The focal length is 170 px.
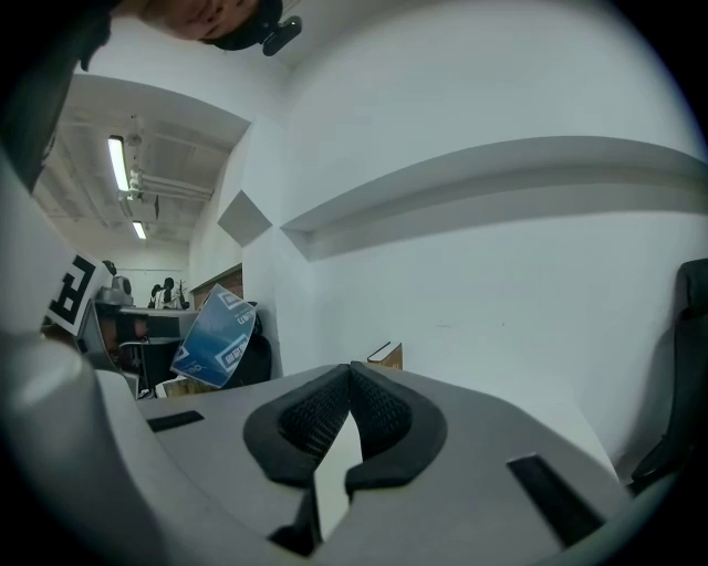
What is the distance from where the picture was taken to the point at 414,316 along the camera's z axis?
52.2 centimetres

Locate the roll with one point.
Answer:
[218,336]

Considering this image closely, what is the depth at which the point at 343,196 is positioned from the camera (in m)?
0.49

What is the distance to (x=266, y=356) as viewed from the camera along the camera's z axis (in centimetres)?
51.9

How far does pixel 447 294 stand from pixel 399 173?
0.37 meters

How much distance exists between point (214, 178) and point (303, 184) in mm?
2732

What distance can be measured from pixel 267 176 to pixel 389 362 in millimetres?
892

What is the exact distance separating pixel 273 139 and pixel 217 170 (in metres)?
2.20

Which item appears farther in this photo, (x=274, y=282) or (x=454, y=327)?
(x=274, y=282)

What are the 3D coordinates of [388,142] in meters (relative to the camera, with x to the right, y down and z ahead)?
(0.097, -0.386, 0.382)

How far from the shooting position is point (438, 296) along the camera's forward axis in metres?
0.48

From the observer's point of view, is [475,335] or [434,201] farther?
[434,201]

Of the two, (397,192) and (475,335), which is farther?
(397,192)

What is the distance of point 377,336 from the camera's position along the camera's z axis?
594mm

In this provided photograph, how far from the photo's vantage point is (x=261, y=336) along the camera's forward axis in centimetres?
58.0

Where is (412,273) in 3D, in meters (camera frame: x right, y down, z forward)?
(0.188, -0.022, 0.526)

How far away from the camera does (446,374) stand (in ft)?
1.50

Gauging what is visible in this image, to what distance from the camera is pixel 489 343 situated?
1.283 feet
